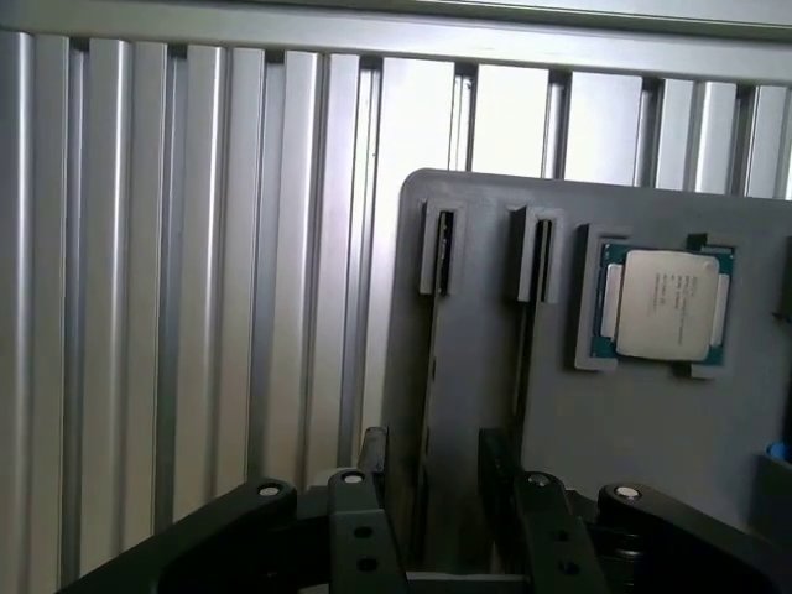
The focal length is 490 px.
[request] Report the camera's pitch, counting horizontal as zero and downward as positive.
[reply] 87 degrees
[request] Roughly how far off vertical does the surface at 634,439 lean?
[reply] 89 degrees
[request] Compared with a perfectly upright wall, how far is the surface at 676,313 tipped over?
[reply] 88 degrees
